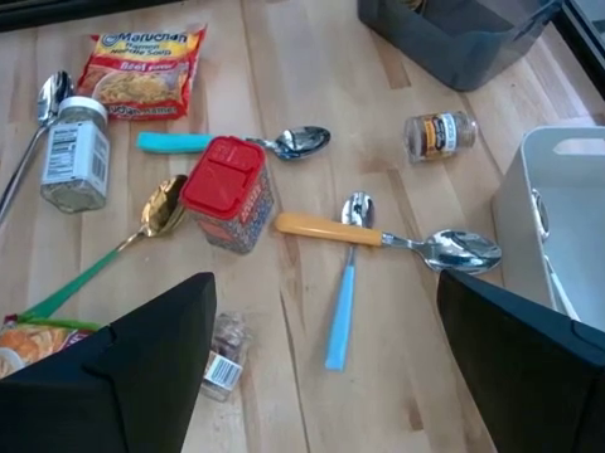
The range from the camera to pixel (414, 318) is 33.7 cm.
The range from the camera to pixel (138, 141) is 40.9 cm.
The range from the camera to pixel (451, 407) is 30.8 cm.
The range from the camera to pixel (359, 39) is 47.3 cm.
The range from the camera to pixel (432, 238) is 35.4 cm.
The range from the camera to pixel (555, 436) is 6.7 cm.
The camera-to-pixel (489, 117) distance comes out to 41.8 cm.
